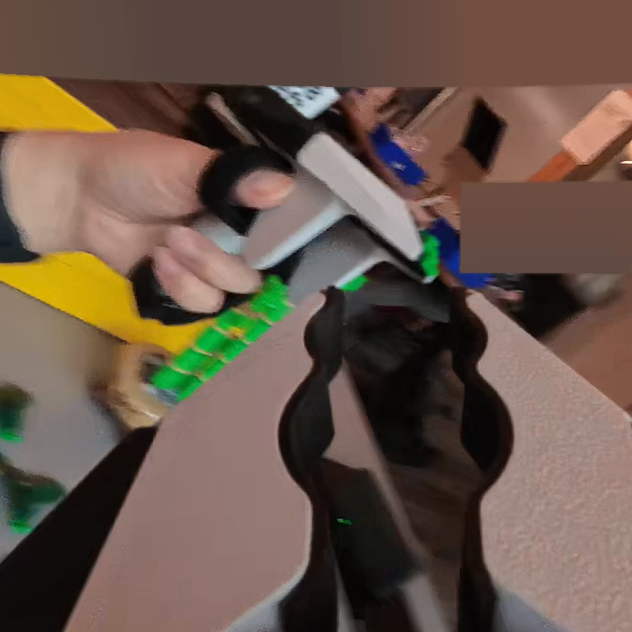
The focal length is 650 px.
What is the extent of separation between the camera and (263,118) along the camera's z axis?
0.270 m

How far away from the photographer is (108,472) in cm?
9.1

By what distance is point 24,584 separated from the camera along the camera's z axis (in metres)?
0.076

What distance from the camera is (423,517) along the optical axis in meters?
2.552

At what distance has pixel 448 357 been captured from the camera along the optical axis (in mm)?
4051

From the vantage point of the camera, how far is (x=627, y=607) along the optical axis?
0.207 ft

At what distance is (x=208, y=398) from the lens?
10.3 centimetres

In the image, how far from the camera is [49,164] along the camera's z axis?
326 mm

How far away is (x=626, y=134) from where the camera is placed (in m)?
3.533
